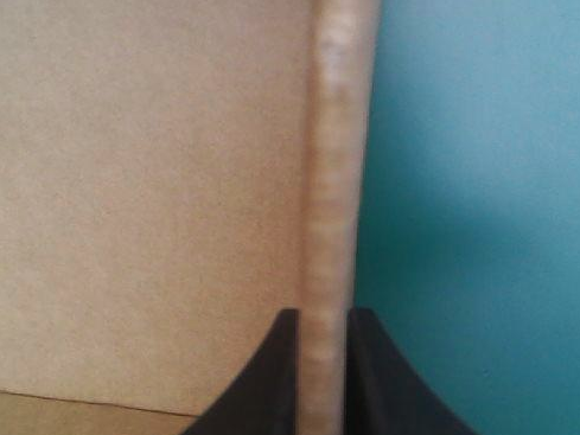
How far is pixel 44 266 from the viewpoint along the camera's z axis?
18.6 centimetres

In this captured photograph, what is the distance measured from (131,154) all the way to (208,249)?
0.036 meters

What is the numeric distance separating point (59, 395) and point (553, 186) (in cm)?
16.4

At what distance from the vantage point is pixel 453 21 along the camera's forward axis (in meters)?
0.158

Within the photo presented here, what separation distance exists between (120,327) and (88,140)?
0.058 meters

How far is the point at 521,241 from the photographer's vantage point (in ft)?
0.547

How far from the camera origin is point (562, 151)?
0.160 meters

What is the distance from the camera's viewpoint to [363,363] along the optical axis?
0.096 m

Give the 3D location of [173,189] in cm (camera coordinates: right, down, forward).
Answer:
(-3.4, -0.8, 17.5)

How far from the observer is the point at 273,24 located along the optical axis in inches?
6.35

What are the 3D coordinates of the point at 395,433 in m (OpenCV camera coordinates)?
(0.014, 0.028, 0.076)

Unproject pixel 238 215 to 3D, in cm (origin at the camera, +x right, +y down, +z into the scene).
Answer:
(-1.5, -0.1, 17.4)

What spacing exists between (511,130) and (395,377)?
0.097m

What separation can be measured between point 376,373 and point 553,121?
0.339ft

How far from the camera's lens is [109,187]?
0.583 ft

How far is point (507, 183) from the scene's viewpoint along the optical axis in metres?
0.164

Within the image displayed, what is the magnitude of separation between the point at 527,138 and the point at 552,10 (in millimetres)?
35

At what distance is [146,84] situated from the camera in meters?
0.170
